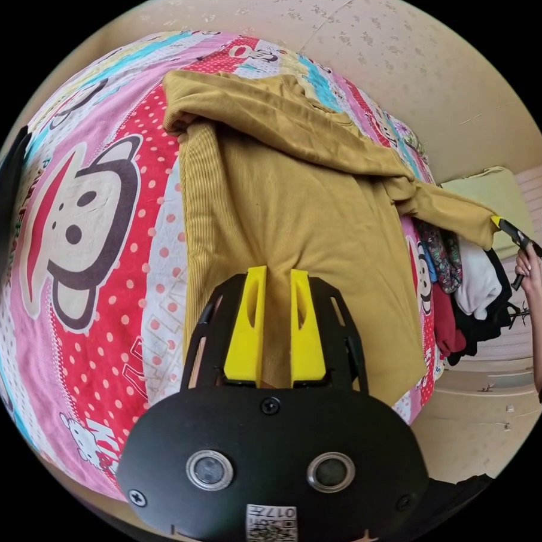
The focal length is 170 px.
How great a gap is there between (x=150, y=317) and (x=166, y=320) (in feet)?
0.067

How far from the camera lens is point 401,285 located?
365 mm

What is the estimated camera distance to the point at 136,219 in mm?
168

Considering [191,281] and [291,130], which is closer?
[191,281]

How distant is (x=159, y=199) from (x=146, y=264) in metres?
0.085

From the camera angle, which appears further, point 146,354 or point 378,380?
point 378,380

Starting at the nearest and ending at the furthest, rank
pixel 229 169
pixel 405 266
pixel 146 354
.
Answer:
pixel 146 354 < pixel 229 169 < pixel 405 266

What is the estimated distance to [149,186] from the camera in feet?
0.580

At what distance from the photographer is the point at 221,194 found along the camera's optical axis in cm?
19.7

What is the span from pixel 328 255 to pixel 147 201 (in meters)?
0.279

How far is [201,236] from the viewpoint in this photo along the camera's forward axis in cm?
18.3

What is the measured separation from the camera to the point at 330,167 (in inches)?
12.45

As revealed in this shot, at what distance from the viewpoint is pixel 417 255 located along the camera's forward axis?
495 millimetres

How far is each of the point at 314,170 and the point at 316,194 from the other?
6.3 cm

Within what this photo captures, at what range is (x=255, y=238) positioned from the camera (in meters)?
0.225

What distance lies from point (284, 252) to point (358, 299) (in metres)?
0.168

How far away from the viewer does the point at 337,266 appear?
0.272 m

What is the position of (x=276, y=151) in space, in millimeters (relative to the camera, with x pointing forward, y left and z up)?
(255, -7, 211)

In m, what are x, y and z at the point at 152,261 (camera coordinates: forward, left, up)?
(0.172, 0.141, 0.012)

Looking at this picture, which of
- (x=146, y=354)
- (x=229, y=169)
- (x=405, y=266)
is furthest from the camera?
(x=405, y=266)

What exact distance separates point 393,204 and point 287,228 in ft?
1.258

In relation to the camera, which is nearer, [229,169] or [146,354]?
[146,354]

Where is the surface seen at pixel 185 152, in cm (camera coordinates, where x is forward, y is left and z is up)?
(18.5, 12.1, 16.5)
